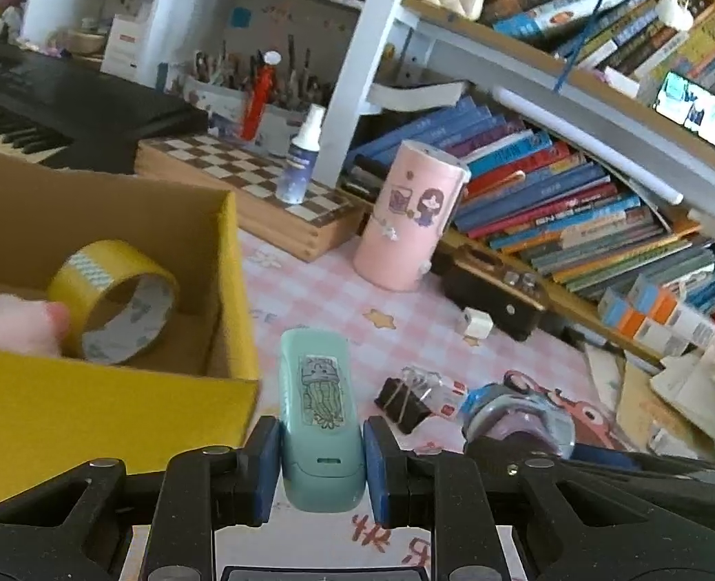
<question>Find the depth of the surface at (x=501, y=379).</question>
<answer>0.519 metres</answer>
<question>Depth of the surface at (x=467, y=241) from the viewer?</question>
<answer>0.738 metres</answer>
<question>camera to the surface at (x=514, y=412) distance pls</question>
<answer>0.253 metres</answer>
<question>How far is the surface at (x=675, y=256) from where the picture was taken?</question>
<answer>0.657 metres</answer>
<question>In this picture, how far from the camera is the surface at (x=584, y=98)?</question>
<answer>0.667 metres</answer>
<question>Which has the larger depth value, the surface at (x=273, y=347) or the surface at (x=208, y=443)?</question>
<answer>the surface at (x=273, y=347)</answer>
